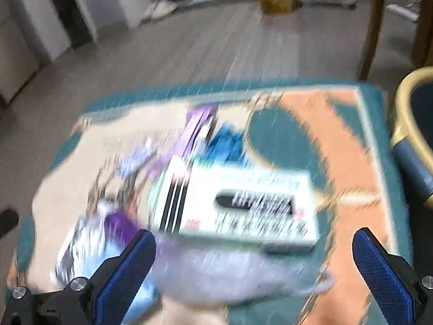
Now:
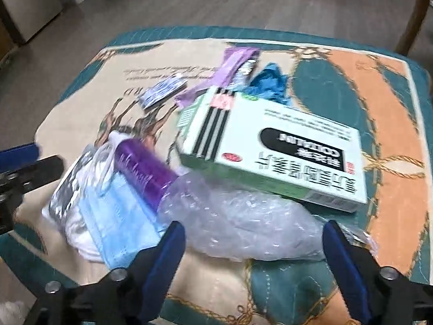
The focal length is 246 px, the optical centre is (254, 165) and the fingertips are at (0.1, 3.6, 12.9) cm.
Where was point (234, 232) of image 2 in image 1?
[206, 282]
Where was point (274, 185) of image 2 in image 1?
[232, 240]
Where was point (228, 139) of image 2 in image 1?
[188, 208]
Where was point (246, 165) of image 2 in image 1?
[206, 227]
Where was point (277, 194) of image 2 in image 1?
[238, 245]
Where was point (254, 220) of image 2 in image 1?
[220, 270]
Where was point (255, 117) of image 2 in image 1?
[210, 183]
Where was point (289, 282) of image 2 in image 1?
[261, 317]
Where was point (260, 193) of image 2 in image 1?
[223, 246]
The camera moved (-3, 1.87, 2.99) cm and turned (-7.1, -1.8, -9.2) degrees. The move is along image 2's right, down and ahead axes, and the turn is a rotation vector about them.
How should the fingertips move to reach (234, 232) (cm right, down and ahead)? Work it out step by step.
In image 1: (206, 282)
Lens distortion: too large to triangulate
Depth by eye ≈ 14.1 cm
Right of the camera ≈ -1.2 cm
Down from the camera ≈ 4.0 cm
Offset = (right, down, depth) − fingertips = (-1.2, 4.0, 14.1) − (0.1, 3.6, 12.9) = (-1.3, 0.4, 1.2) cm
Between the fingers? maybe
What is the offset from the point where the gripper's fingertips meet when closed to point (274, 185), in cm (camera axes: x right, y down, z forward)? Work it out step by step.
In image 1: (232, 240)
Lens distortion: small
Corrected for the turn = (232, 240) rotated by (7.1, 1.8, 9.2) degrees = (231, 204)
Disparity in x = 231 − 274 = -43 px
Pixels from centre = 231 − 254 = -23 px
Depth = (focal length × move right − pixels from centre × move ahead) ÷ disparity = (246 × (-3) − (-23) × 2.99) ÷ (-43) = (-738 − (-68.77)) ÷ (-43) = -669.23 ÷ (-43) = 15.6 cm
Right of the camera = (x − centre x) × depth ÷ focal length = (274 − 254) × 15.6 ÷ 246 = 1.3 cm
Down from the camera = (y − centre y) × depth ÷ focal length = (185 − 165) × 15.6 ÷ 246 = 1.3 cm
Offset = (right, down, depth) − fingertips = (1.3, 1.3, 15.6) − (0.1, 3.6, 12.9) = (1.2, -2.3, 2.7) cm
Between the fingers? no
